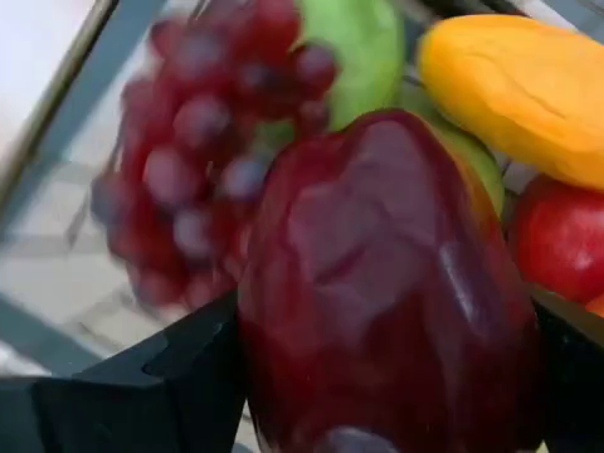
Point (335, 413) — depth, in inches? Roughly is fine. It's roughly 3 in from the lens.
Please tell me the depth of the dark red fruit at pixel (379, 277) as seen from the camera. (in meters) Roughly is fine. Roughly 0.07 m.
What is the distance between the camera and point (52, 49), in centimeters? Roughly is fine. Somewhere near 26 cm.
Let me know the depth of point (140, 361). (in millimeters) 63 mm, roughly.
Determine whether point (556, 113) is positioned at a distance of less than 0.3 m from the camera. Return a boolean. True
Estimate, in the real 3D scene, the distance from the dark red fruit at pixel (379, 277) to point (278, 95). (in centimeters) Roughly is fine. 10 cm or so.
